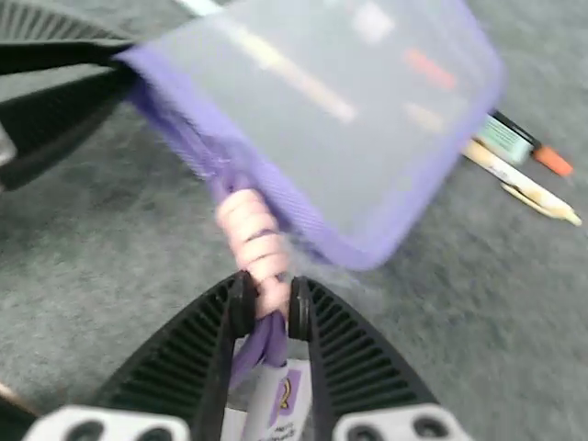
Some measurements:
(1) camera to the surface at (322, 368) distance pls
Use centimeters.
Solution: The surface at (322, 368) sits about 9.3 cm away.
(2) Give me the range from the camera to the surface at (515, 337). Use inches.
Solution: Roughly 11.0 in from the viewpoint.
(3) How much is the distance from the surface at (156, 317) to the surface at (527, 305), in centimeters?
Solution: About 24.2 cm, straight-line.
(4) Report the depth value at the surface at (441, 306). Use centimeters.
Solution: Approximately 27.3 cm.
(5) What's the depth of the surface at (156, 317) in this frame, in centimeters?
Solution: It's 24.7 cm away.
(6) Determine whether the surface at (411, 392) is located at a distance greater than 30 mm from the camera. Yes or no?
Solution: yes
